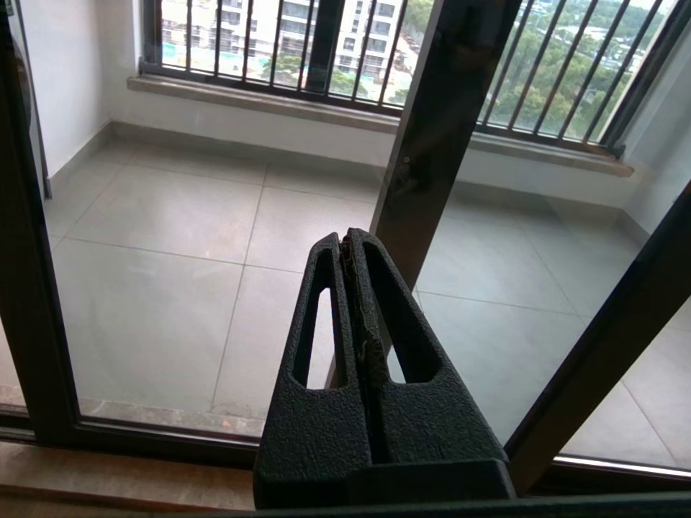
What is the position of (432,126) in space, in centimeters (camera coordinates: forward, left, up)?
(57.5, -10.4, 16.2)

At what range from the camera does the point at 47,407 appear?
820mm

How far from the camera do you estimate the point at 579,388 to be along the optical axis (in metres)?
0.92

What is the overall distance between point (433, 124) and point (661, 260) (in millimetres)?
466

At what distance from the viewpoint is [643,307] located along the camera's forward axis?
814 mm

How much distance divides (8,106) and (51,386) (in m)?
0.52

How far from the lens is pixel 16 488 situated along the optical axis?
31.46 inches

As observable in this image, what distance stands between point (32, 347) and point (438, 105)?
73.8 cm

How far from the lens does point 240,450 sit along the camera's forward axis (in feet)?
3.06

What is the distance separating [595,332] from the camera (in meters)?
0.84

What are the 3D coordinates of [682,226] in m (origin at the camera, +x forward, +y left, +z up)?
(0.730, -0.501, 0.048)

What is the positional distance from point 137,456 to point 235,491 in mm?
218

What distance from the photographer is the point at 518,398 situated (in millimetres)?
947

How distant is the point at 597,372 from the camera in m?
0.90

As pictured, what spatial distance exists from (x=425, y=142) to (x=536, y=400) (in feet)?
2.12

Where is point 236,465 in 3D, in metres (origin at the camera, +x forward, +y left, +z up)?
(0.953, 0.233, -0.437)

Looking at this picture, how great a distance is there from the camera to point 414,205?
0.64m

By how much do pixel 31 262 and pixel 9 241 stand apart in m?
0.04
